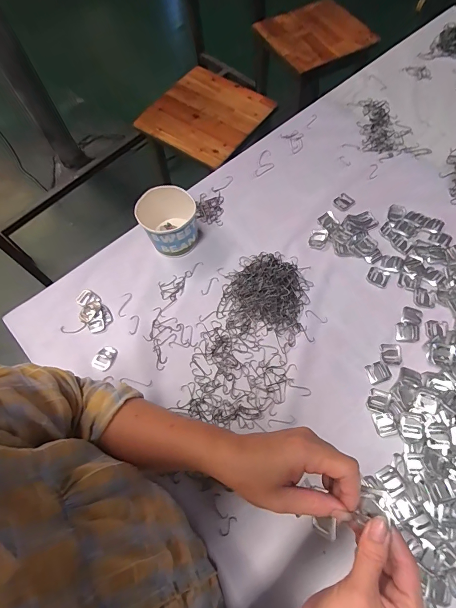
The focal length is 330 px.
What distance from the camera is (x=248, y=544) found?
0.383 metres

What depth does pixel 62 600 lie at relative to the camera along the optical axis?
0.177 metres

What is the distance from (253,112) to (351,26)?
1.499ft

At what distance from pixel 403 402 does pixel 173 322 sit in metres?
0.370

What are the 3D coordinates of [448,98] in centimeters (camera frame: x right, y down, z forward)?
(45.9, -41.1, 72.4)

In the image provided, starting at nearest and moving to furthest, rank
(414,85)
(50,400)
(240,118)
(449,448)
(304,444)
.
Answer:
1. (304,444)
2. (50,400)
3. (449,448)
4. (414,85)
5. (240,118)

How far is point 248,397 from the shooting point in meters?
0.476

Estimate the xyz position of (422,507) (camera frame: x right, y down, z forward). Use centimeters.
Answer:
(25.2, 26.6, 37.8)

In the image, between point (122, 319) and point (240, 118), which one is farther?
point (240, 118)

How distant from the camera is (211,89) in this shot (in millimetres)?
1066

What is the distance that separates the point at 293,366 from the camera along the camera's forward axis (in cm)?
49.2

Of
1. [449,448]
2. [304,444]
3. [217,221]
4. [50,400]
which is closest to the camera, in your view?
[304,444]

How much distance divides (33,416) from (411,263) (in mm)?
567

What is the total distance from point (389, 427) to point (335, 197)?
1.355ft

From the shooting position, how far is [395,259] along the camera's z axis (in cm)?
55.8

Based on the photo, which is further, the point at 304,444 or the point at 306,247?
the point at 306,247

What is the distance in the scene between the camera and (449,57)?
2.559 ft

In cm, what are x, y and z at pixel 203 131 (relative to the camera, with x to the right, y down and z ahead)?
(-6.2, -45.9, 100.8)

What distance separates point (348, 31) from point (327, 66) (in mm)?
121

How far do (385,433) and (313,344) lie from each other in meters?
0.164

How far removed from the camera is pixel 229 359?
0.507 metres

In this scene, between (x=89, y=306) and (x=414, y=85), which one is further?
(x=414, y=85)

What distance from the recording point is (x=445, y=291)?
1.710ft
